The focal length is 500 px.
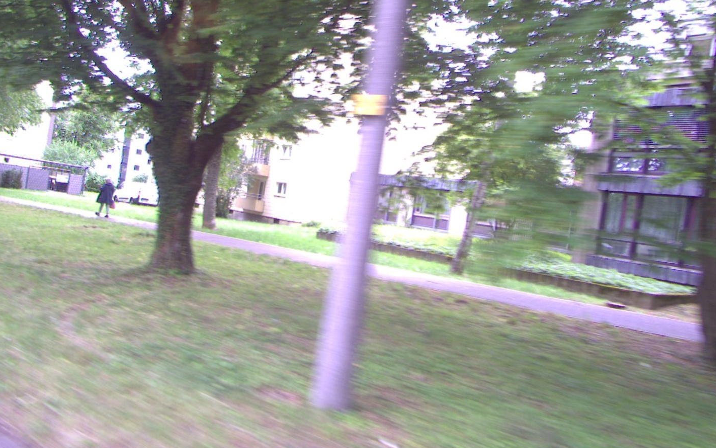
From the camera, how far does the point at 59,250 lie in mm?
10516

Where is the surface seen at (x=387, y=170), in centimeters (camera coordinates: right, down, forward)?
(22, -37, 364)

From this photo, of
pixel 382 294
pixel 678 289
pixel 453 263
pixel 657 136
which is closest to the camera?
pixel 657 136

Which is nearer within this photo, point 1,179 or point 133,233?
point 133,233

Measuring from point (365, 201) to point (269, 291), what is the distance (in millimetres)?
6018

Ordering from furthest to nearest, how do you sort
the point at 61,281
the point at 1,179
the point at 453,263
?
the point at 1,179 → the point at 453,263 → the point at 61,281

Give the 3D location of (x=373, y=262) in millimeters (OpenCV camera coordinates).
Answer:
(112, 270, 3613)

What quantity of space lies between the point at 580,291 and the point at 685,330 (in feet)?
15.8

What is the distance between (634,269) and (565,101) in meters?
18.4

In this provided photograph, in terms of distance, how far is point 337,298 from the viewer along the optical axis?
977cm

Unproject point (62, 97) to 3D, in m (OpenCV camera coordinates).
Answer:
(-4.22, -1.73, 7.11)

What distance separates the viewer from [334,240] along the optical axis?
932 inches

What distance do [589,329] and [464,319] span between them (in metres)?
2.32

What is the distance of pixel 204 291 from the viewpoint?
7.94 m

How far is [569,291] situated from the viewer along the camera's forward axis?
1498 centimetres

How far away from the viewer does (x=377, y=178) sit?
356cm

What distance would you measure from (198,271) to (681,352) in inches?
355

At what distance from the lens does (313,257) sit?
15580mm

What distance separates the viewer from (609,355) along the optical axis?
298 inches

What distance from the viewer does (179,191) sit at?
28.1 ft

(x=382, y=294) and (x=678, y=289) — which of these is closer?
(x=382, y=294)

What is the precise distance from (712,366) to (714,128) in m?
3.58

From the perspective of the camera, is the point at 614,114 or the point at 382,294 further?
the point at 382,294
